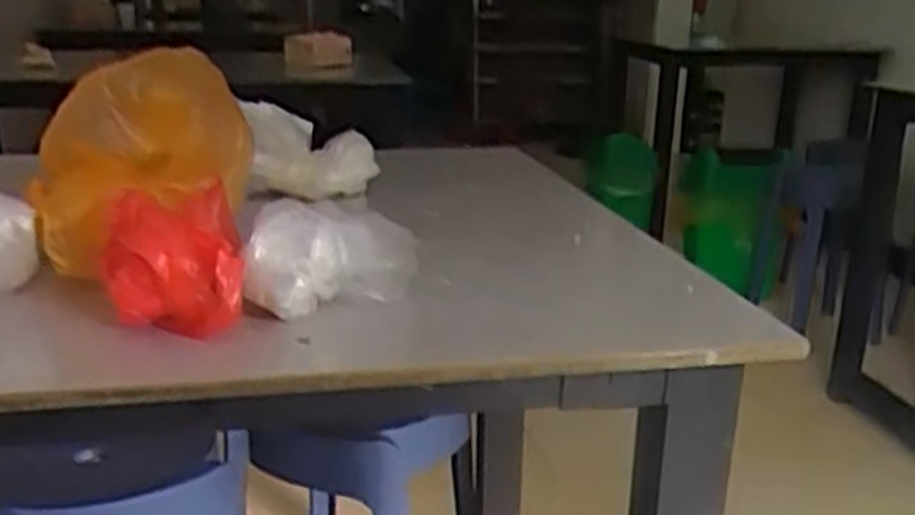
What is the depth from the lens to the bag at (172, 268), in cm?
52.7
